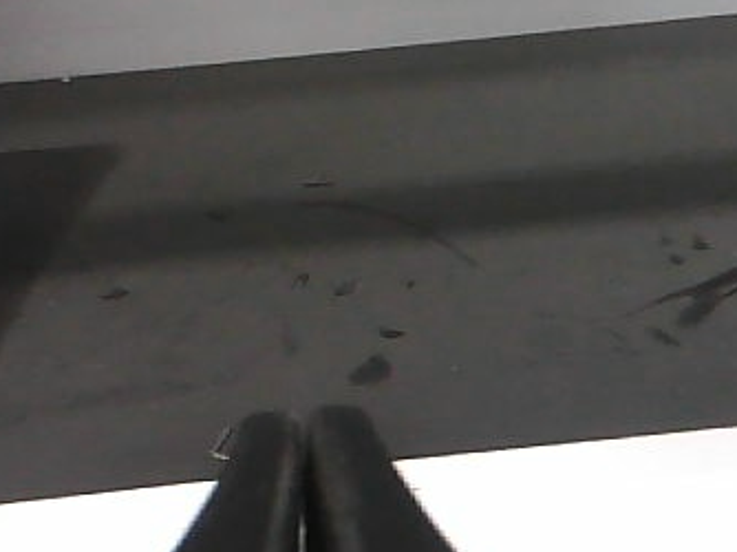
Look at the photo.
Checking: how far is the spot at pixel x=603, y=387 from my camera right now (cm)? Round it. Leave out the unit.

47

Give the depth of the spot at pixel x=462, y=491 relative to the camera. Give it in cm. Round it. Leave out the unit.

38

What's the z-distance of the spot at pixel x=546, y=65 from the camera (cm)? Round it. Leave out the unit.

96

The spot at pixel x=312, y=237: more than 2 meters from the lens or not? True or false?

false

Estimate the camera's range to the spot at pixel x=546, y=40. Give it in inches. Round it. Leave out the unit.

41

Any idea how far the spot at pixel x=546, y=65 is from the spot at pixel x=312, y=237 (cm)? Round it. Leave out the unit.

41

